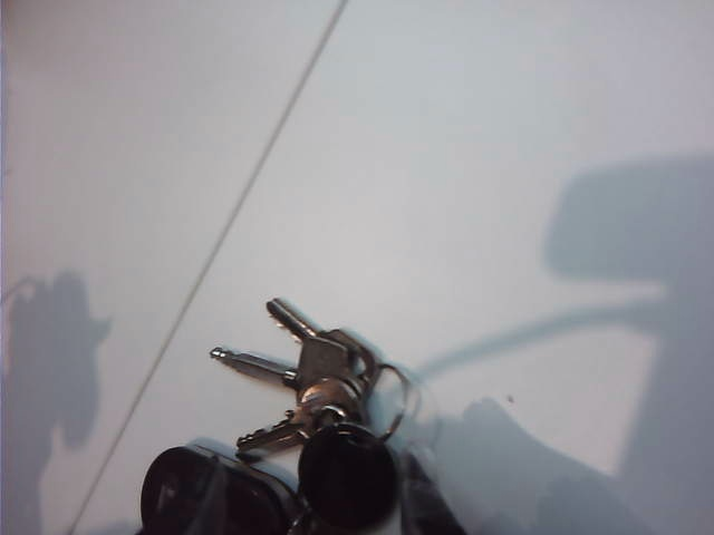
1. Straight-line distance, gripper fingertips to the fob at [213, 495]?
2 cm
